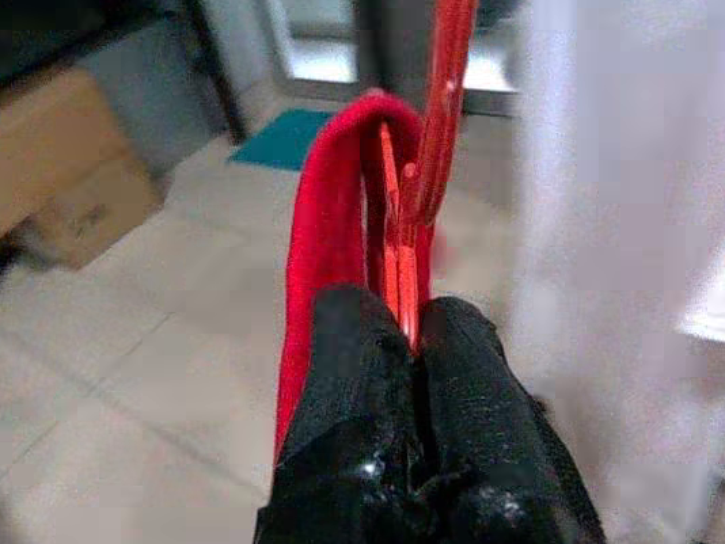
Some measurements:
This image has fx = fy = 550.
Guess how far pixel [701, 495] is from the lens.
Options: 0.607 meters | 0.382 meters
0.607 meters
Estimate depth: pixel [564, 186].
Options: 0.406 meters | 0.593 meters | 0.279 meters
0.593 meters
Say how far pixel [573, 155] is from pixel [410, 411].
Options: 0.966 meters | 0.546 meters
0.546 meters
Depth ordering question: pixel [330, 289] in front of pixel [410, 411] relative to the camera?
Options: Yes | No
No
